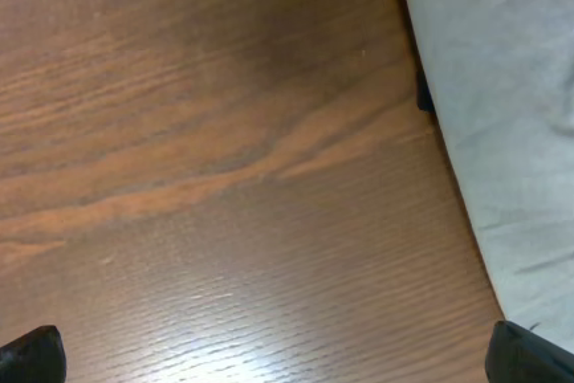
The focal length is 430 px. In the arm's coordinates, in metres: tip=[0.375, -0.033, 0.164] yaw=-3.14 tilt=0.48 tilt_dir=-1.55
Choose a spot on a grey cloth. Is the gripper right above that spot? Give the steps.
Grey cloth: pixel (560, 52)
Spot straight below the gripper: (275, 272)
Gap right in the image ≈ 0.150 m
Gap up in the image ≈ 0.123 m
Image right, in the arm's axes = (cos(yaw), sin(yaw)) = (cos(-3.14), sin(-3.14)) = (-1.000, -0.002)
Image up, in the arm's axes = (-sin(yaw), cos(yaw)) = (0.002, -1.000)
Move = gap right · image right + gap up · image up = 0.150 · (-1.000, -0.002) + 0.123 · (0.002, -1.000) = (-0.150, -0.123) m
Goal = tip + move = (0.375, -0.033) + (-0.150, -0.123) = (0.225, -0.156) m
Distance to move = √((-0.150)² + (-0.123)²) = 0.194 m
Lined up (within 0.02 m)? 0.194 ≥ 0.02, so no
